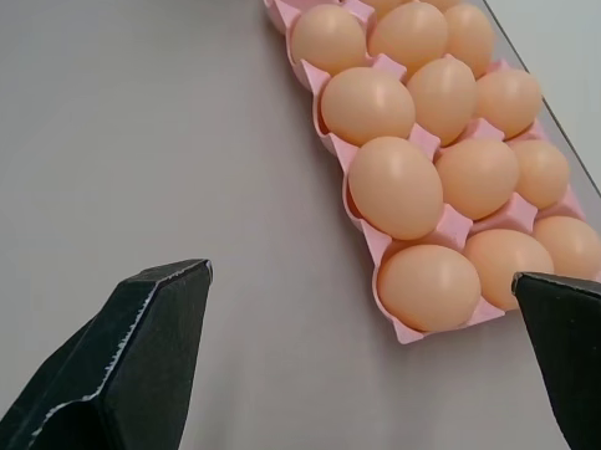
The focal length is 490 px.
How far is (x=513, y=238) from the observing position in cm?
22.8

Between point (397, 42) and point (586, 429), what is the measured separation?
23.6cm

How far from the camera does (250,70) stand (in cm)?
28.7

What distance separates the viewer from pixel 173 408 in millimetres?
79

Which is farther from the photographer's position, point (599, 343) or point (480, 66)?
point (480, 66)

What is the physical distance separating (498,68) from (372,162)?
133 millimetres

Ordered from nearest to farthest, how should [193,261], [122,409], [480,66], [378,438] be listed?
[122,409], [193,261], [378,438], [480,66]

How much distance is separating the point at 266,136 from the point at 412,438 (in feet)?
0.547

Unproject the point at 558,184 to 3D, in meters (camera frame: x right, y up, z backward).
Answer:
(0.136, 0.021, -0.252)

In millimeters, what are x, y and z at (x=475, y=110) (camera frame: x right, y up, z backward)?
(99, 65, -275)

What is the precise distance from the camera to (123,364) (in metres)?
0.062

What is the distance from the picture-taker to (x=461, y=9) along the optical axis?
0.289 metres

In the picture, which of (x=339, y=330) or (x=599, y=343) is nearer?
(x=599, y=343)

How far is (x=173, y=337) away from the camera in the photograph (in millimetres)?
80

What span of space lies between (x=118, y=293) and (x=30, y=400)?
0.062 ft

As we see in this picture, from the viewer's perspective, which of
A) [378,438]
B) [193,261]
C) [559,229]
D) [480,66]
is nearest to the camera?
[193,261]

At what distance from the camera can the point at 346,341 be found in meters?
0.222

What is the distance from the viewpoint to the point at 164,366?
7.5 centimetres

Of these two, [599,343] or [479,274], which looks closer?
[599,343]

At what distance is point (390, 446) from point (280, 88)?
198 mm

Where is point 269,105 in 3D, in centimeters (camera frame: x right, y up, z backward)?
(-1.7, 6.7, -27.9)

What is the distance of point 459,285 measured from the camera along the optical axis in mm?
204

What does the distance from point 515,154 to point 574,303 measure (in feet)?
0.654
